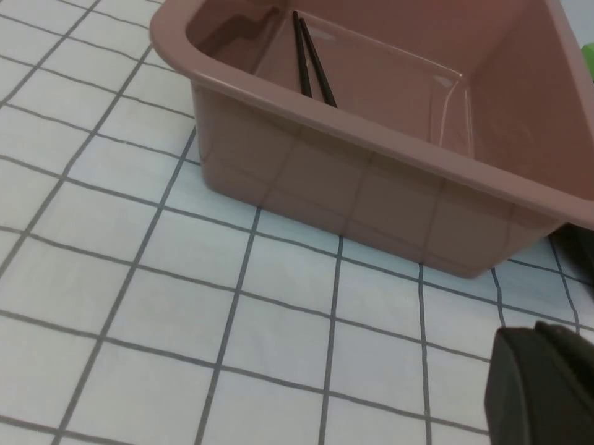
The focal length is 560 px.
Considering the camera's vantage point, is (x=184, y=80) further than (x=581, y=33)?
No

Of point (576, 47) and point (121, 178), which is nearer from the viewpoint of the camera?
point (121, 178)

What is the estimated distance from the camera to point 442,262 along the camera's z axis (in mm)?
300

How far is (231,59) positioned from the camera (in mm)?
327

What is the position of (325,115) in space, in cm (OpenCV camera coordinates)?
(1.2, -4.3, 22.4)

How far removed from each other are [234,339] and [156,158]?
116mm

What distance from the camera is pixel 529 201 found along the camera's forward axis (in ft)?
0.75

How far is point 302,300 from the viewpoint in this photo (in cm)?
26.8

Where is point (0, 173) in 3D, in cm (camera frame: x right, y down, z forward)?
(-13.9, -2.3, 26.9)

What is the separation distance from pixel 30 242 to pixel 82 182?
0.04m

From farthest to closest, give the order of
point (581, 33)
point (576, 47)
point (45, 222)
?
point (581, 33)
point (576, 47)
point (45, 222)

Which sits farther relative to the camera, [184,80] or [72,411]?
[184,80]

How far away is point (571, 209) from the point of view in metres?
0.23

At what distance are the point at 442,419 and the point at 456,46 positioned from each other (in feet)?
1.08

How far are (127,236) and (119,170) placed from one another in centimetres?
4.4

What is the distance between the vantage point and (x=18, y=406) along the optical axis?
201mm

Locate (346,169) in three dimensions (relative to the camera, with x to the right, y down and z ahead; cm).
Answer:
(2.2, -2.4, 25.3)

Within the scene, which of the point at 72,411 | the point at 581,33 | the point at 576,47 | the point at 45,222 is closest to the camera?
the point at 72,411

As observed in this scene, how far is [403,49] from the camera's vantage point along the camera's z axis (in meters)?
0.47

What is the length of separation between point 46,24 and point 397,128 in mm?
238

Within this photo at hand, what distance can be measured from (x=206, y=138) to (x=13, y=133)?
0.10 meters

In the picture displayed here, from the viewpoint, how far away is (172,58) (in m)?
0.22

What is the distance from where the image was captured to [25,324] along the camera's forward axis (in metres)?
0.22
